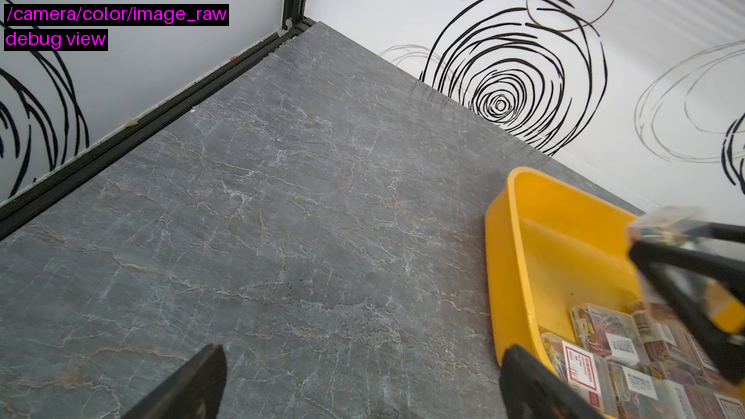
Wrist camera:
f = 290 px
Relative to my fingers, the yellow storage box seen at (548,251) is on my right.
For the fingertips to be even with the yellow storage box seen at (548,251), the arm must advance 24.8 centimetres.
